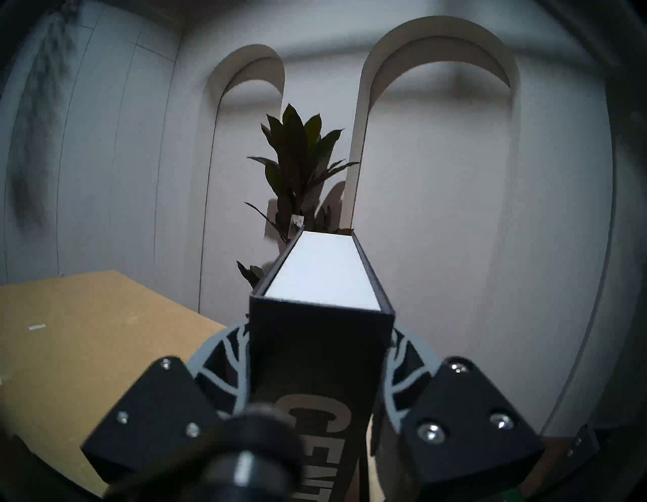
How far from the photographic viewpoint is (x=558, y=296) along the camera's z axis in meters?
0.904

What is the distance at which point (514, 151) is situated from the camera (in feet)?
3.326

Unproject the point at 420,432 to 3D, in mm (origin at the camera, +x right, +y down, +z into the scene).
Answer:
(25, 45, 53)

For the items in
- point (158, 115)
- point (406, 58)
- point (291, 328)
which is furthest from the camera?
point (158, 115)

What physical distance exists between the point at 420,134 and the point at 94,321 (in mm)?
1583

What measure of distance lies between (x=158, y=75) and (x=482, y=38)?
2.359m

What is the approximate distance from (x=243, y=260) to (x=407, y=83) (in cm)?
162.3

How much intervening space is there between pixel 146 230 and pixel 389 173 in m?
2.025

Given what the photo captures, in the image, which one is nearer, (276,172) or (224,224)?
(276,172)

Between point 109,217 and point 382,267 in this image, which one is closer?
point 382,267

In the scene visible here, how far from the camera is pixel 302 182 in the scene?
1218 mm

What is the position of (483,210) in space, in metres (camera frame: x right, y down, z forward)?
(0.852, -0.200, 1.185)

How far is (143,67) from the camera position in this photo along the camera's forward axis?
1.620m

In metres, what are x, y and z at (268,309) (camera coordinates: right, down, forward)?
(-0.018, 0.022, 0.087)

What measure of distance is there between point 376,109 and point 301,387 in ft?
5.278

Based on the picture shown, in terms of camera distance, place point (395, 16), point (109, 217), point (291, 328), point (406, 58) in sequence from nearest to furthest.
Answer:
point (291, 328)
point (395, 16)
point (406, 58)
point (109, 217)

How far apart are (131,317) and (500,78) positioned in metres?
1.875

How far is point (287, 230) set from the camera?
1278mm

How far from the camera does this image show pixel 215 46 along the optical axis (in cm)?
167.3

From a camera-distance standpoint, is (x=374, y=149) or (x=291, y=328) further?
(x=374, y=149)

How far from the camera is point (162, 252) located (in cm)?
206.6

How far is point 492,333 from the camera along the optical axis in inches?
41.12

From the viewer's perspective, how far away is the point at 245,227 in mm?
1863
